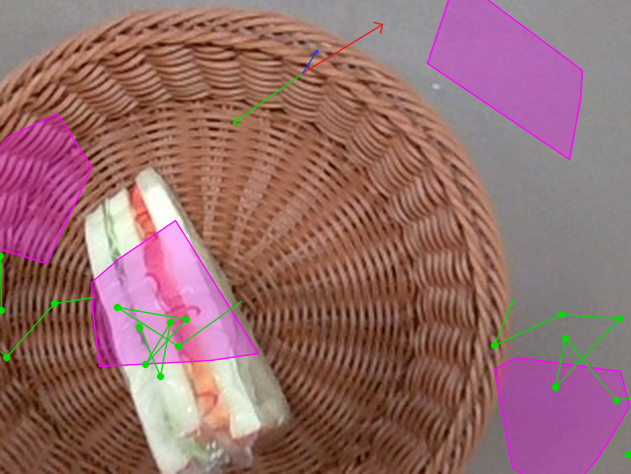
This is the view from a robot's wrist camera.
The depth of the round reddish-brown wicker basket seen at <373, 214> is 0.41 m.
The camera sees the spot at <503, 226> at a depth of 0.43 m.
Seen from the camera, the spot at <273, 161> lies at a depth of 0.41 m.
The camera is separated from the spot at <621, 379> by 0.45 m.
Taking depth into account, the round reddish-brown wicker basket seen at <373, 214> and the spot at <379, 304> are 0.05 m apart.
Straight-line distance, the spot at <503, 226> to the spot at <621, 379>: 0.11 m.
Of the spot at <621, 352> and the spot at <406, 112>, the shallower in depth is the spot at <406, 112>.
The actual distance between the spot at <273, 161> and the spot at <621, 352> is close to 0.22 m.
